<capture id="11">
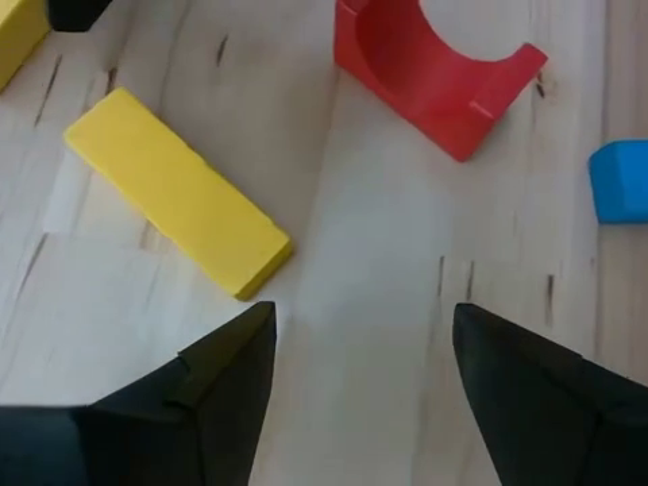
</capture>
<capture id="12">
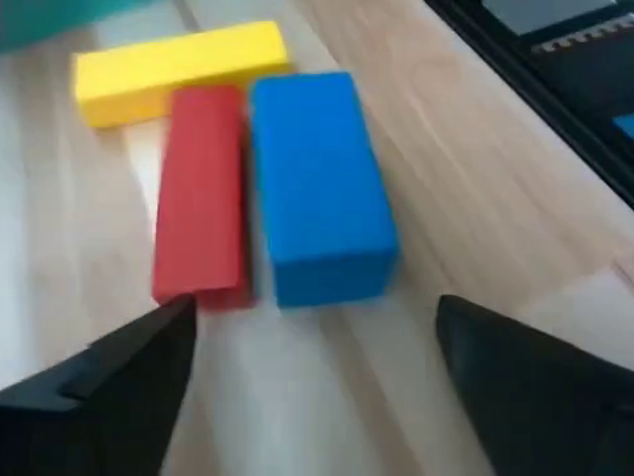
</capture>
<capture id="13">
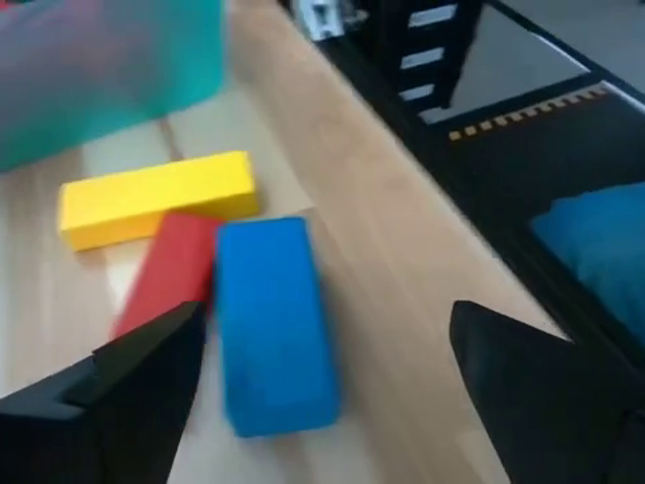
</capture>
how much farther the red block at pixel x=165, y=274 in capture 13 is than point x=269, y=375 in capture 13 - 1.3 in
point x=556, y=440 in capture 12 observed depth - 2.8 in
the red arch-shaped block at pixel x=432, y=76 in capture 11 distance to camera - 5.7 in
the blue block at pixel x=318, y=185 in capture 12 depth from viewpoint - 4.1 in
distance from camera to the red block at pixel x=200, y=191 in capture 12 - 4.7 in
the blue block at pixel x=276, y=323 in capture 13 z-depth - 4.8 in
